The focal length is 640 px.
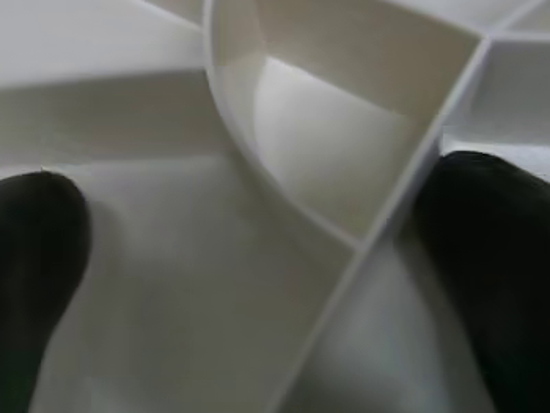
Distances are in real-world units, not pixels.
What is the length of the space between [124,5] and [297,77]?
0.160ft

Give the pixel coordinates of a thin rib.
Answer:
(381,230)

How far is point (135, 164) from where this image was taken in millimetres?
113

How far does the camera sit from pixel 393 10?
10.4cm

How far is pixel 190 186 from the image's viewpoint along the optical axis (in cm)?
11.2

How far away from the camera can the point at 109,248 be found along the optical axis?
0.108m

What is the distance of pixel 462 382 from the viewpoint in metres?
0.095

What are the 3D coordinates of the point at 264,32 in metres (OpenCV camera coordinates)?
(-0.002, -0.033, 0.122)

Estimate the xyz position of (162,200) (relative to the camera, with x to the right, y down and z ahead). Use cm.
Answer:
(-2.0, -0.1, 11.1)

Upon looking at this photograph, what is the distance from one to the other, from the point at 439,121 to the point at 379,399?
4.0cm

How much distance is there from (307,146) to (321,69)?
0.70 inches

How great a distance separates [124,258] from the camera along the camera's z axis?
106 millimetres

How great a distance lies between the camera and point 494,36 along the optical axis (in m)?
0.089

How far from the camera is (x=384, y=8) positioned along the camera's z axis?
105 millimetres
